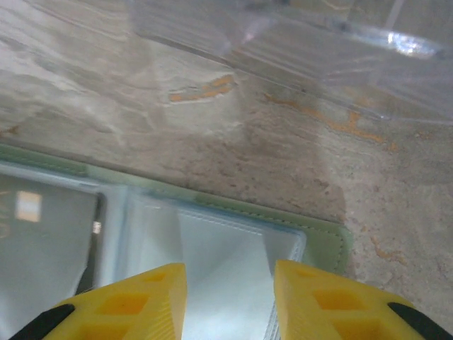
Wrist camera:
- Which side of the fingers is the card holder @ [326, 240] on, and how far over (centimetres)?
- 3.6 cm to the right
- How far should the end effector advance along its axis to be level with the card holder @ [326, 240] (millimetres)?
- 12 mm
